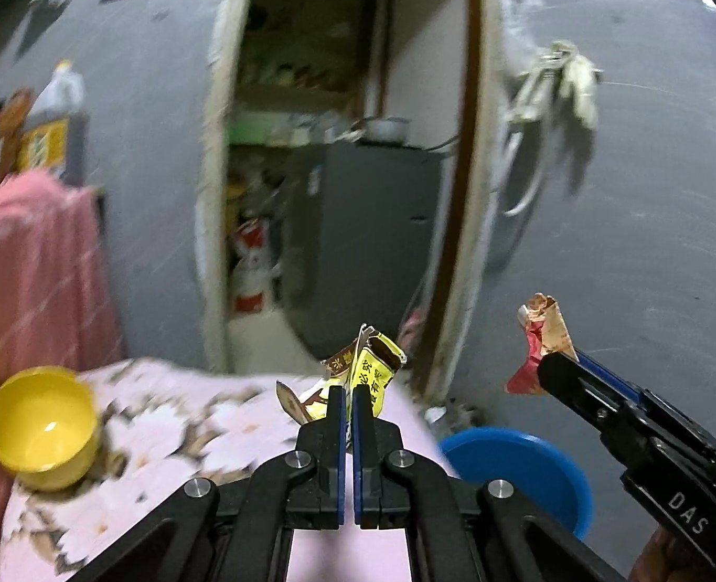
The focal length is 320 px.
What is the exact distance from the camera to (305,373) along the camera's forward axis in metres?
1.219

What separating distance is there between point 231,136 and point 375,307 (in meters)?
1.176

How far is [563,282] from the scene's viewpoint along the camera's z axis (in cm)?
73.6

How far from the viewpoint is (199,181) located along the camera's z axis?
1.850ft

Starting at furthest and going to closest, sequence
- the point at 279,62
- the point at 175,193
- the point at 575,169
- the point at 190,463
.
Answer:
the point at 279,62 → the point at 575,169 → the point at 175,193 → the point at 190,463

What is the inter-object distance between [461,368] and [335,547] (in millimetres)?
953

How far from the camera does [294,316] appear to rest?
1436 mm

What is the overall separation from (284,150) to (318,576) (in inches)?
71.77

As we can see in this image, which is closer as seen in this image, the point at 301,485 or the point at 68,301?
the point at 301,485

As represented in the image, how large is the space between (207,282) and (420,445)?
54.9 centimetres

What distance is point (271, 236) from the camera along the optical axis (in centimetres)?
159.6

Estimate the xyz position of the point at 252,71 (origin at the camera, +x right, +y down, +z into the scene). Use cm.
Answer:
(-59.3, -129.0, 148.1)

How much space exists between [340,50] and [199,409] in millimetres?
2100

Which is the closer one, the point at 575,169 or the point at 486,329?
the point at 575,169

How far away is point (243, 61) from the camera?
1.431m

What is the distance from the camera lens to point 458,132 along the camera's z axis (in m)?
0.877

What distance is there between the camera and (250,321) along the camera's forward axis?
1.529 m

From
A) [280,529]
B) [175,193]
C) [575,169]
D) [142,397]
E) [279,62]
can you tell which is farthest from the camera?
[279,62]

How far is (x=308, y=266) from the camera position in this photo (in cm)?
121.4

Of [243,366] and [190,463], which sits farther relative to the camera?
[243,366]

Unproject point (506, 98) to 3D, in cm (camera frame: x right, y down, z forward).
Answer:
(42.6, -55.1, 72.6)

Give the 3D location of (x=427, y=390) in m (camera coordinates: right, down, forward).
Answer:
(0.254, 0.355, 1.101)

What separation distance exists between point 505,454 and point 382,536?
34.5 centimetres
